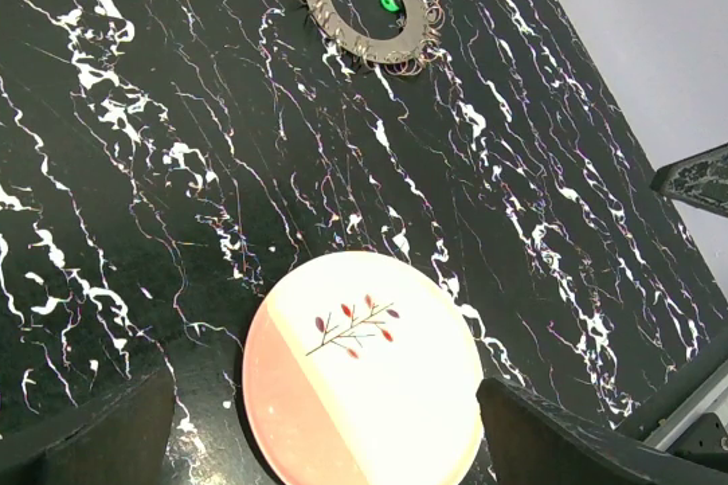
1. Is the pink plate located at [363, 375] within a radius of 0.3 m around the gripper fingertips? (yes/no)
Yes
